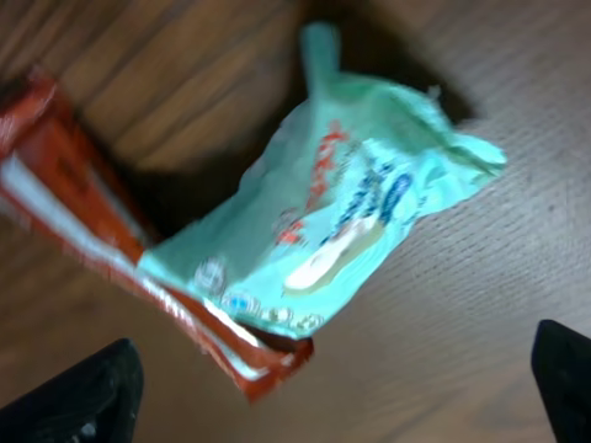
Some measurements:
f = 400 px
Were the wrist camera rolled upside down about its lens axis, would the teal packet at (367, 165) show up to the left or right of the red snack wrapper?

left

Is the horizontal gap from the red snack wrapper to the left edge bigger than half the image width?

no

